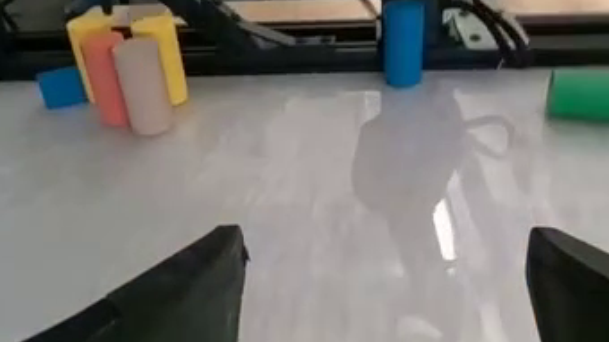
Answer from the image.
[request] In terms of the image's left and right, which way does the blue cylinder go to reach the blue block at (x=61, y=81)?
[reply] Left
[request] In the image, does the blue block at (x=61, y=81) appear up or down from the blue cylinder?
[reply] Down
